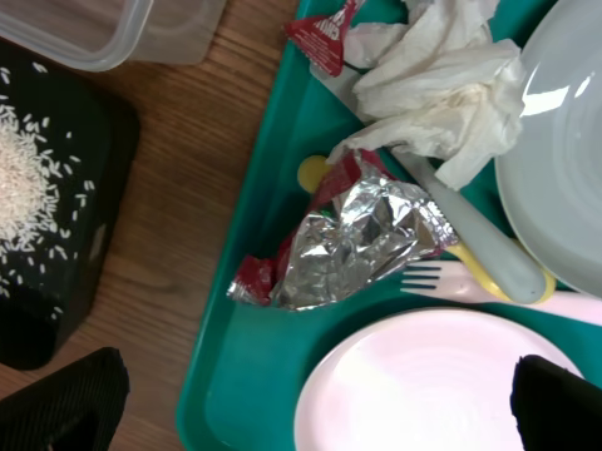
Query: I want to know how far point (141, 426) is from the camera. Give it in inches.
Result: 12 in
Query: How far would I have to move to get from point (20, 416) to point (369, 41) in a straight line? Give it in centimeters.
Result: 20 cm
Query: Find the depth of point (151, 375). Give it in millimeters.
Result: 301 mm
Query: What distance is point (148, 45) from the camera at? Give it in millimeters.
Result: 162 mm
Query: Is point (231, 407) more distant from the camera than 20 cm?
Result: yes
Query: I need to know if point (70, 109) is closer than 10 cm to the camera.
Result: no
